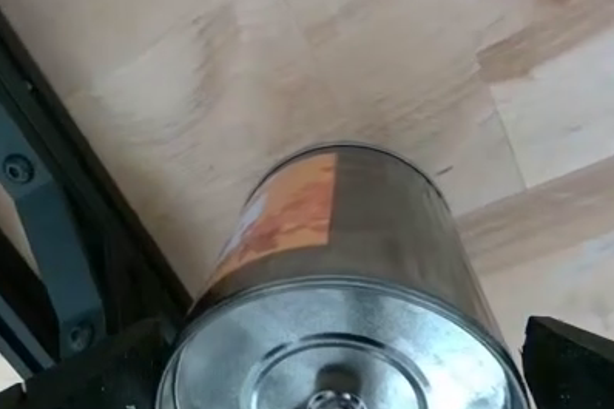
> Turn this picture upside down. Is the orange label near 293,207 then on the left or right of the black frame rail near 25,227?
left
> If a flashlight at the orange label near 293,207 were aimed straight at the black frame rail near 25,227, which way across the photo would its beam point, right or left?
left
